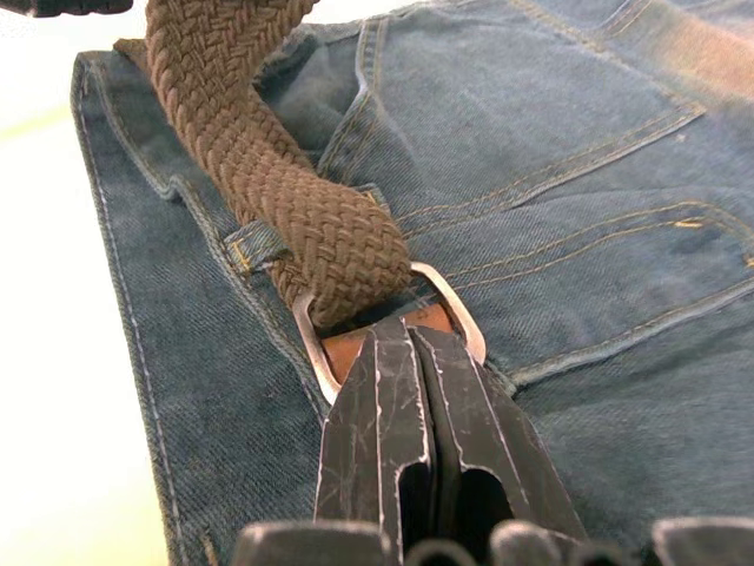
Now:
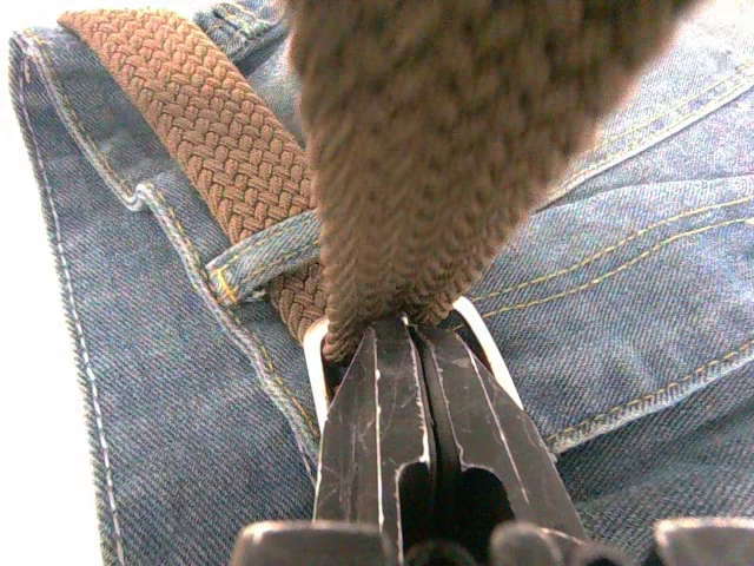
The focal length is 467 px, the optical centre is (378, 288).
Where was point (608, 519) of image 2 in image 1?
[545, 433]
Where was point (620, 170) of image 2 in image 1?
[575, 183]
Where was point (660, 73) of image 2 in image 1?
[613, 109]
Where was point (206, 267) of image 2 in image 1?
[225, 240]
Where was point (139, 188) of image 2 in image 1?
[172, 179]
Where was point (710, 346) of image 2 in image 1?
[636, 314]
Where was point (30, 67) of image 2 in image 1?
[89, 82]
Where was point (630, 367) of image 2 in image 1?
[572, 326]
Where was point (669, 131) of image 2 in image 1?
[618, 154]
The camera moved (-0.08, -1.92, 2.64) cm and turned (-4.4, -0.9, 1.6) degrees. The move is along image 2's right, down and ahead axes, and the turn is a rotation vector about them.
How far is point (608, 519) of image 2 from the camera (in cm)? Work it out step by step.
Same point in image 1: (545, 433)
Lens distortion: small
Corrected for the turn = (545, 433) rotated by (4.4, 0.9, -1.6) degrees = (553, 391)
Parallax in y = 391 - 519 = -128 px
Pixels from centre = 391 - 288 = 103 px
Depth = (focal length * move down - pixels from centre * move ahead) / parallax = (467 * (-1.92) - 103 * 2.64) / (-128) = (-896.64 - 271.92) / (-128) = -1168.56 / (-128) = 9.1 cm
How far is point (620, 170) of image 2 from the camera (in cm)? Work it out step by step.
Same point in image 1: (575, 183)
Lens distortion: small
Corrected for the turn = (575, 183) rotated by (4.4, 0.9, -1.6) degrees = (584, 138)
Parallax in x = 584 - 620 = -36 px
Pixels from centre = 584 - 378 = 206 px
Depth = (focal length * move right - pixels from centre * move ahead) / parallax = (467 * (-0.08) - 206 * 2.64) / (-36) = (-37.36 - 543.84) / (-36) = -581.2 / (-36) = 16.1 cm
